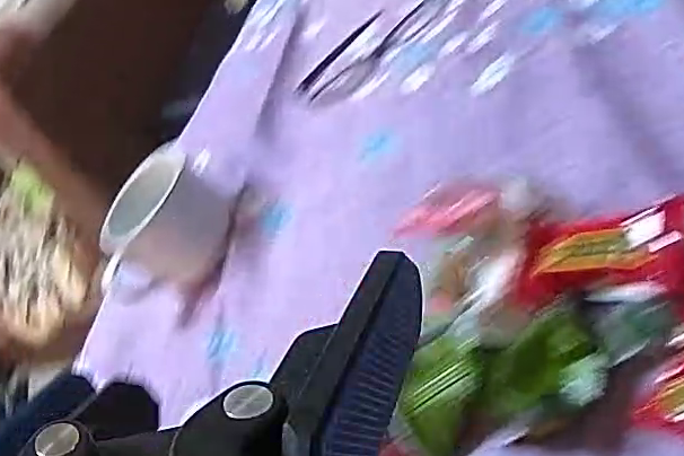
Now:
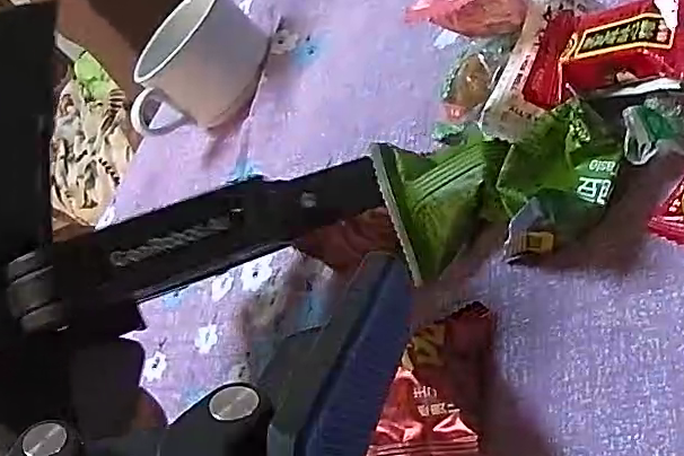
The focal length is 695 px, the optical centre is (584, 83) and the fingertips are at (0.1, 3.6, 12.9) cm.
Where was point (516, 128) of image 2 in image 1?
[503, 332]
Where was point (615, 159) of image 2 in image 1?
[598, 357]
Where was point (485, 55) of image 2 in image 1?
[461, 249]
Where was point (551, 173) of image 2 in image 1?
[541, 375]
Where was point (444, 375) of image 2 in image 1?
out of view
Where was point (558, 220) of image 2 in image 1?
[550, 415]
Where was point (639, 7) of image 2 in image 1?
[615, 222]
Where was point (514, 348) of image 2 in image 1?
out of view
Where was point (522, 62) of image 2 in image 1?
[502, 270]
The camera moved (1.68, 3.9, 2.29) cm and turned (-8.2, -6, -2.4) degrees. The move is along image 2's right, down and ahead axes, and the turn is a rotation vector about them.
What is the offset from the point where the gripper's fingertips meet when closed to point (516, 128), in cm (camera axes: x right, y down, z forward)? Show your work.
Same point in image 1: (503, 332)
Lens distortion: too large to triangulate
Depth ≈ 23.3 cm
Right of the camera = (x - centre x) × depth / focal length = (516 - 584) × 23.3 / 695 = -2.3 cm
Down from the camera = (y - centre y) × depth / focal length = (128 - 83) × 23.3 / 695 = 1.5 cm
Offset = (right, down, depth) - fingertips = (-2.3, 1.5, 23.3) - (0.1, 3.6, 12.9) = (-2.4, -2.1, 10.4) cm
Is that point where the fingertips would close? no
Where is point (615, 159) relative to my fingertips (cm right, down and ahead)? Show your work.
Same point in image 1: (598, 357)
Lens distortion: too large to triangulate
Depth ≈ 21.4 cm
Right of the camera = (x - centre x) × depth / focal length = (615 - 584) × 21.4 / 695 = 1.0 cm
Down from the camera = (y - centre y) × depth / focal length = (159 - 83) × 21.4 / 695 = 2.3 cm
Offset = (right, down, depth) - fingertips = (1.0, 2.3, 21.4) - (0.1, 3.6, 12.9) = (0.9, -1.3, 8.5) cm
Is that point where the fingertips would close? no
